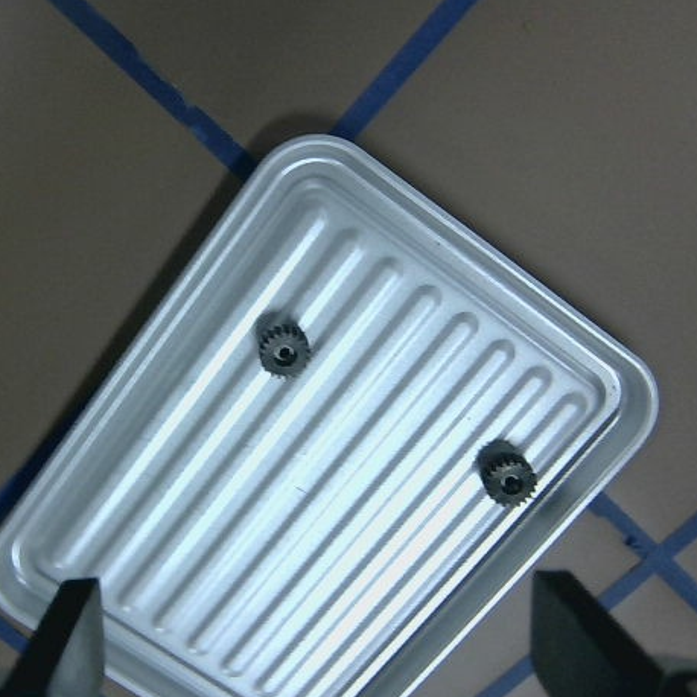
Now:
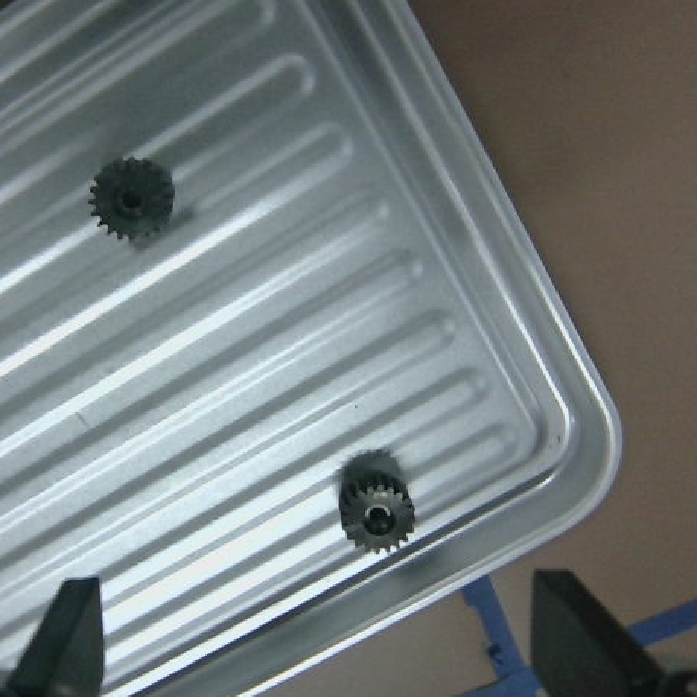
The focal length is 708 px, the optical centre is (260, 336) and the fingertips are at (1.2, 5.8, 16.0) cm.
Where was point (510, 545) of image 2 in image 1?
[608, 468]
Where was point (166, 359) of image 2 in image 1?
[338, 434]
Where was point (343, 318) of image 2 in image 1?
[438, 368]
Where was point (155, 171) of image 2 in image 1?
[292, 329]
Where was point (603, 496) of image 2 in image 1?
[656, 416]
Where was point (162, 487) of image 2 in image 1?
[365, 513]
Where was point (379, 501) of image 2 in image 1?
[508, 472]
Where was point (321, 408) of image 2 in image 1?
[447, 427]
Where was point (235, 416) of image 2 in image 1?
[393, 452]
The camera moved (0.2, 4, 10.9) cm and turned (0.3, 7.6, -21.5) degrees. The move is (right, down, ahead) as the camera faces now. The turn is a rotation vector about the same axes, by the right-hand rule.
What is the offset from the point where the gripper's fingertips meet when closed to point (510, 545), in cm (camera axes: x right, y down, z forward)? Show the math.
Same point in image 1: (608, 468)
Lens distortion: small
With the camera's turn undone = (608, 468) rotated by (-0.3, -7.6, 21.5) degrees = (432, 561)
Shift in x = 432 - 510 = -78 px
Pixels from centre = 432 - 260 = 172 px
Depth = (focal length * move right - pixels from centre * move ahead) / shift = (708 * 0.2 - 172 * 10.9) / (-78) = (141.6 - 1874.8) / (-78) = -1733.2 / (-78) = 22.2 cm
Right of the camera = (x - centre x) * depth / focal length = (510 - 260) * 22.2 / 708 = 7.8 cm
Down from the camera = (y - centre y) * depth / focal length = (545 - 336) * 22.2 / 708 = 6.6 cm
From the fingertips = (right, down, depth) - fingertips = (7.8, 6.6, 22.2) - (1.2, 5.8, 16.0) = (6.6, 0.8, 6.2) cm
Between the fingers? no
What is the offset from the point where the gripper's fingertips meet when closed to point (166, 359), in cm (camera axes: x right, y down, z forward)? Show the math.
Same point in image 1: (338, 434)
Lens distortion: small
With the camera's turn undone = (338, 434) rotated by (-0.3, -7.6, 21.5) degrees = (204, 442)
Shift in y = 442 - 359 = 83 px
Pixels from centre = 442 - 336 = 106 px
Depth = (focal length * move down - pixels from centre * move ahead) / shift = (708 * 4 - 106 * 10.9) / 83 = (2832 - 1155.4) / 83 = 1676.6 / 83 = 20.2 cm
Right of the camera = (x - centre x) * depth / focal length = (166 - 260) * 20.2 / 708 = -2.7 cm
Down from the camera = (y - centre y) * depth / focal length = (359 - 336) * 20.2 / 708 = 0.7 cm
From the fingertips = (right, down, depth) - fingertips = (-2.7, 0.7, 20.2) - (1.2, 5.8, 16.0) = (-3.9, -5.1, 4.2) cm
Between the fingers? no
